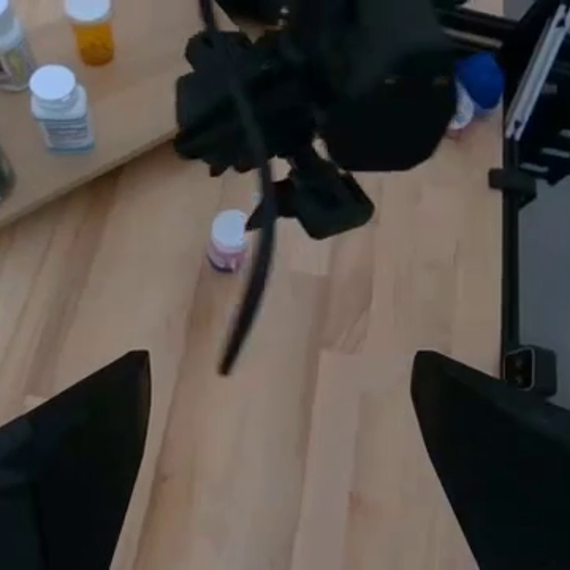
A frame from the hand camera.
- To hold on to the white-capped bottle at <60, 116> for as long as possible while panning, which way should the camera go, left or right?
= left
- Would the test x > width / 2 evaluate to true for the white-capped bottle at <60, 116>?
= no
